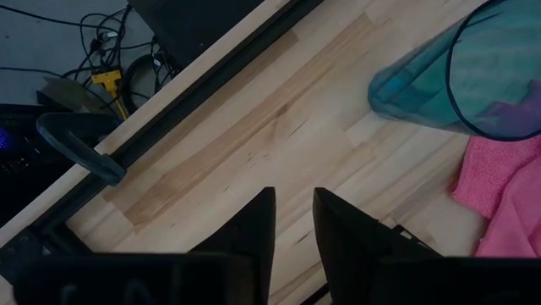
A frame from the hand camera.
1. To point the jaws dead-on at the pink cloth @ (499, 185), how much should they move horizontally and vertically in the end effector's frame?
26.8 cm right, then 9.2 cm down
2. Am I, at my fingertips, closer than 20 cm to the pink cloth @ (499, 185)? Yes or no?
No
